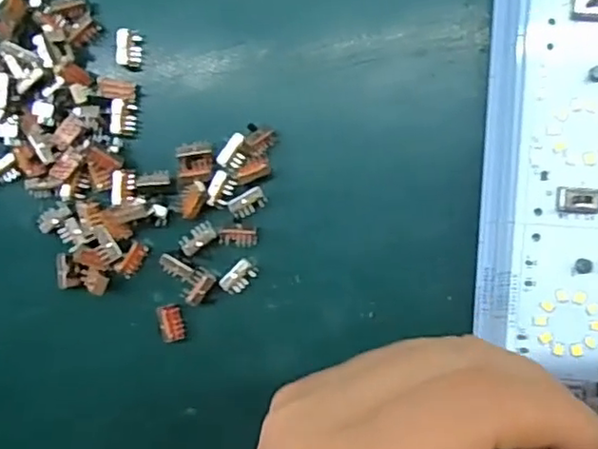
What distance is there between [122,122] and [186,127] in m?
0.024

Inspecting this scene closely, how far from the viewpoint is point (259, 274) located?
238 millimetres

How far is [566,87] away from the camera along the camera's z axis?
198 millimetres

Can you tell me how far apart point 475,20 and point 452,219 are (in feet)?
0.241

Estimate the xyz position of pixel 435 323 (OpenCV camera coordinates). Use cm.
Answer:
(5.1, 3.7, 23.3)

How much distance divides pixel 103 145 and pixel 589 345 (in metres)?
0.181

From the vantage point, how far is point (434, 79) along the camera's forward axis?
0.234 m

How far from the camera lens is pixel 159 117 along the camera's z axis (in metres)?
0.242

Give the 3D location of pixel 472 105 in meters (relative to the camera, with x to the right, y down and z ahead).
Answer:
(0.064, -0.044, 0.231)

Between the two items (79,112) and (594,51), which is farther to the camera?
(79,112)

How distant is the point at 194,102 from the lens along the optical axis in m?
0.241

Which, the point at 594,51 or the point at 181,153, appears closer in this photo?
the point at 594,51

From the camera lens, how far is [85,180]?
241 mm

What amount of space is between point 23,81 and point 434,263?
0.165m

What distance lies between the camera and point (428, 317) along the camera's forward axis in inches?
9.21

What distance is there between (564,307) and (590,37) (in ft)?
0.281

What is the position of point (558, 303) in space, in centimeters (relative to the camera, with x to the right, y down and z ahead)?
(8.2, 2.5, 19.9)

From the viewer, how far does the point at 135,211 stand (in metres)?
0.239

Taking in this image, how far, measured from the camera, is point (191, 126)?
0.240 m

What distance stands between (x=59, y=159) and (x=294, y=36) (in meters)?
0.097

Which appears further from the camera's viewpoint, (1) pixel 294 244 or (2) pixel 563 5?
(1) pixel 294 244
